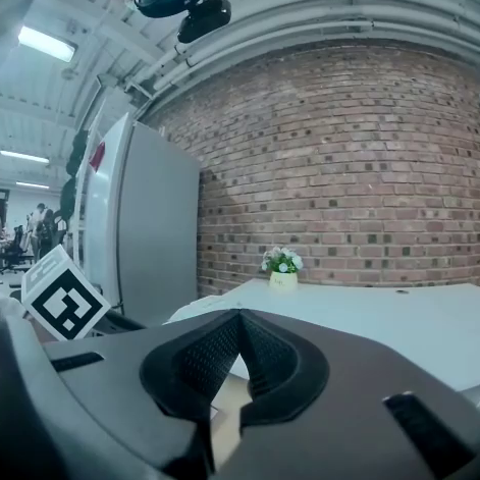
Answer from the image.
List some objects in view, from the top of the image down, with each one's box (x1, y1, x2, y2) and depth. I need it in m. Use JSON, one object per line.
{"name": "white refrigerator", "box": [79, 114, 200, 326], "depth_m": 0.581}
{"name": "potted flower plant", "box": [261, 247, 304, 290], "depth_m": 0.614}

